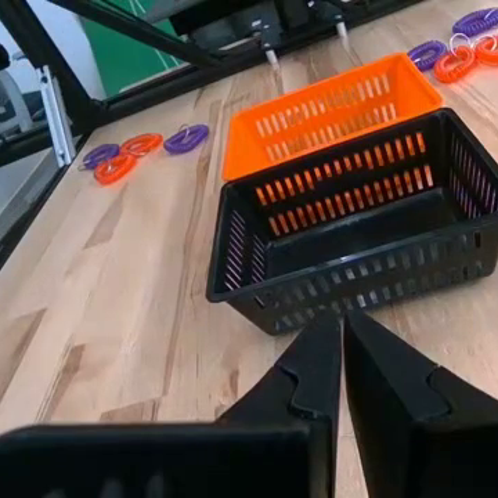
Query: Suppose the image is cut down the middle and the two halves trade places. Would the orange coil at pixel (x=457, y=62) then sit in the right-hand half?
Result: No.
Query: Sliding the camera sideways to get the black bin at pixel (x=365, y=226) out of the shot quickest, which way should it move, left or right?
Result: Left.
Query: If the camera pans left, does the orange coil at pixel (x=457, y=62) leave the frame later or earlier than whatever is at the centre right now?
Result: Earlier.
